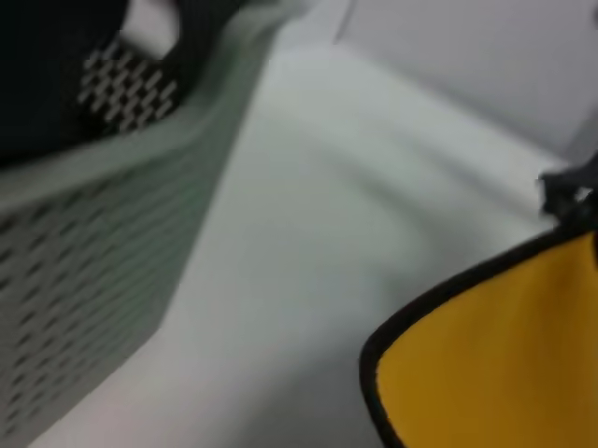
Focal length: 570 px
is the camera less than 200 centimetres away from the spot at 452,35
yes
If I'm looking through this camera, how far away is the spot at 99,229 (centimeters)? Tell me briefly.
The depth at the spot at 99,229 is 15.3 centimetres.
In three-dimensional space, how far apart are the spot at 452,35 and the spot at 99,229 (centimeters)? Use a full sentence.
Going straight from the spot at 452,35 to the spot at 99,229 covers 78.2 centimetres.
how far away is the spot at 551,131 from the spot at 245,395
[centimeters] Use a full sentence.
The spot at 551,131 lies at a distance from the spot at 245,395 of about 72.3 centimetres.
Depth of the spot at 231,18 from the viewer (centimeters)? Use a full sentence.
From the look of it, the spot at 231,18 is 17.2 centimetres from the camera.
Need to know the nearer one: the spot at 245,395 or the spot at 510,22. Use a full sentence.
Of the spot at 245,395 and the spot at 510,22, the camera is closer to the spot at 245,395.
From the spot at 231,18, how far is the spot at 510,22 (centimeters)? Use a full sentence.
Measured point to point, the spot at 231,18 and the spot at 510,22 are 73.1 centimetres apart.
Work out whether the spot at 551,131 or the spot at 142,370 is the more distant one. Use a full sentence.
Of the two, the spot at 551,131 and the spot at 142,370, the farther is the spot at 551,131.
